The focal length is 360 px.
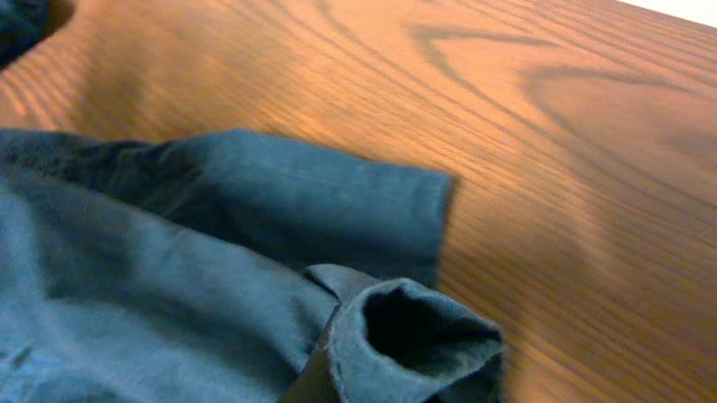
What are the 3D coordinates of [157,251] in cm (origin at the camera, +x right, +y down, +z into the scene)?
(-12.3, 3.2, 22.5)

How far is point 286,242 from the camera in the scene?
0.242 m

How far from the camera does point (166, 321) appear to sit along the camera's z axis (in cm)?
20.7

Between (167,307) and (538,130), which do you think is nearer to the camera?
(167,307)

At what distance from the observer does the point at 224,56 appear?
0.319 meters

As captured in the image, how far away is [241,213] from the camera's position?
0.251 metres

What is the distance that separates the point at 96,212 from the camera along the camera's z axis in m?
0.238

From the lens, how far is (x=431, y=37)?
0.957 feet

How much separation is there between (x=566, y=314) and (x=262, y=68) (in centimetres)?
28.2

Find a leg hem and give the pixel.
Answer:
[409,329]

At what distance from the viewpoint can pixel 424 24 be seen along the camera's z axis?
299mm

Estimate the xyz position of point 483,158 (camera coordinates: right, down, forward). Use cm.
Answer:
(8.5, -2.8, 24.1)

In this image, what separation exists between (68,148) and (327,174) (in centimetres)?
21.7

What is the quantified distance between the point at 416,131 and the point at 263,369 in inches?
7.04

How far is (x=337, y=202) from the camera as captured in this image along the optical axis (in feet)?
0.788

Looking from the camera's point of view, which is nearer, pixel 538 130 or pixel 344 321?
pixel 344 321

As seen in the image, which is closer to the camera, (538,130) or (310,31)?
(538,130)

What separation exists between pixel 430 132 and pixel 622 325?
15.8cm
